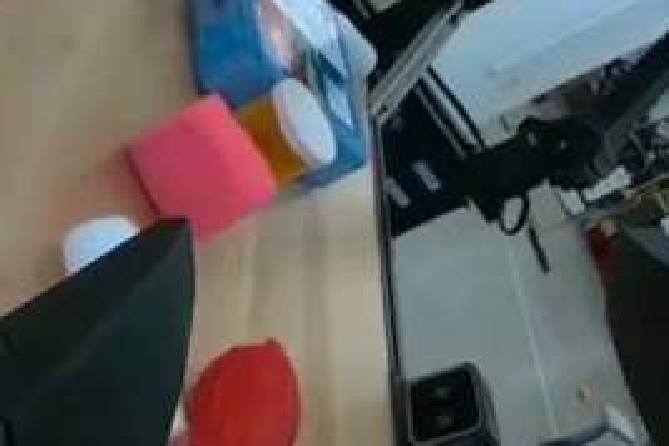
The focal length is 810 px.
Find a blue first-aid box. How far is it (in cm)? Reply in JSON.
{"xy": [261, 43], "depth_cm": 47.5}
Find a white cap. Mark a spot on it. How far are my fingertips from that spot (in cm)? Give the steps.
Where the fingertips would meet: pixel (402, 256), depth ≈ 11.0 cm
White cap: pixel (301, 119), depth ≈ 42.8 cm
Forward = object depth − fingertip depth = 42.8 − 11.0 = 31.8 cm
Right of the fingertips ≈ -2.4 cm
Down from the fingertips ≈ -1.6 cm
Distance = √(forward² + right² + down²) = √(31.8² + (-2.4)² + (-1.6)²) = 31.9 cm
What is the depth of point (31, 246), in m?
0.290
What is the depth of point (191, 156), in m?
0.358
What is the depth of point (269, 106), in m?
0.414
